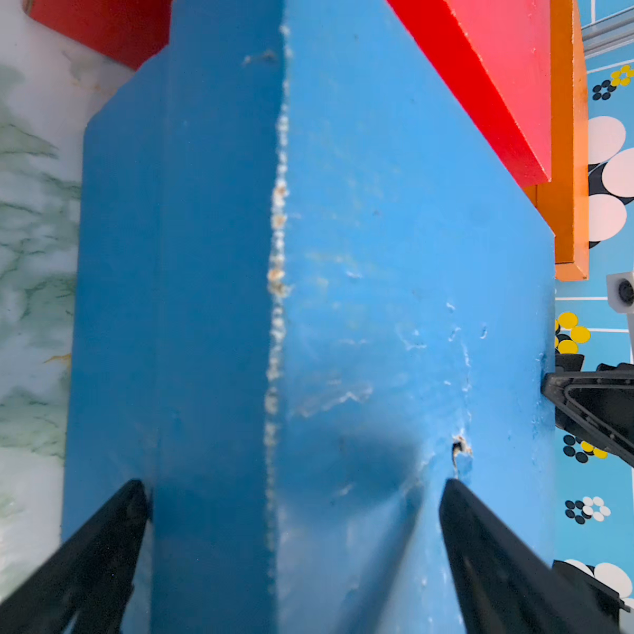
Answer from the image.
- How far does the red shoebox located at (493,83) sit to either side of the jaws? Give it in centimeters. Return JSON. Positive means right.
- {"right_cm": 9.4}
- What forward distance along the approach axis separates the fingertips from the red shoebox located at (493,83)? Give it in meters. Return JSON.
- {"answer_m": 0.124}
